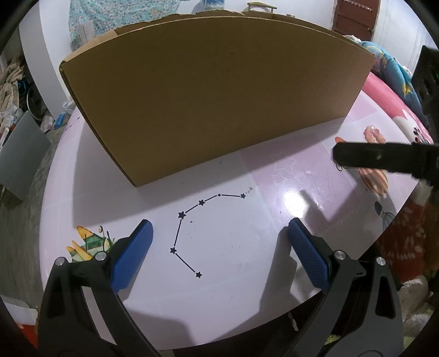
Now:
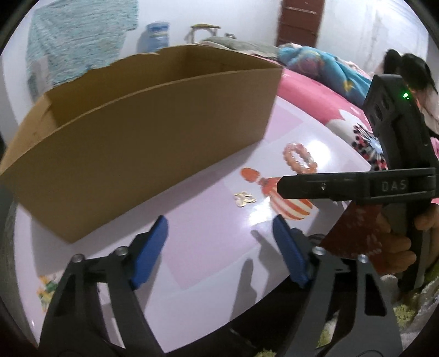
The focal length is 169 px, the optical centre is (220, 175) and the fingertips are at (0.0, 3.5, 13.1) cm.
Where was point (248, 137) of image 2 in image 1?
[337, 110]
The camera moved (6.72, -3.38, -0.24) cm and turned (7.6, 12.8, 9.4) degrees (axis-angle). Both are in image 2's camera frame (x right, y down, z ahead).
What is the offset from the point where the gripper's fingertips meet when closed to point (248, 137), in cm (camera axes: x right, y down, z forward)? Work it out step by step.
Same point in image 1: (337, 110)
Lens distortion: too large to triangulate
Estimated depth ~ 21.5 cm
Right of the camera = (x - centre x) * depth / focal length = (248 - 220) * 21.5 / 169 = 3.6 cm
Down from the camera = (y - centre y) * depth / focal length = (137 - 175) * 21.5 / 169 = -4.8 cm
Offset = (right, down, depth) - fingertips = (3.6, -4.8, 21.5) - (0.0, 3.5, 13.1) = (3.6, -8.3, 8.4) cm
If I closed now, would that point be between the fingertips? no
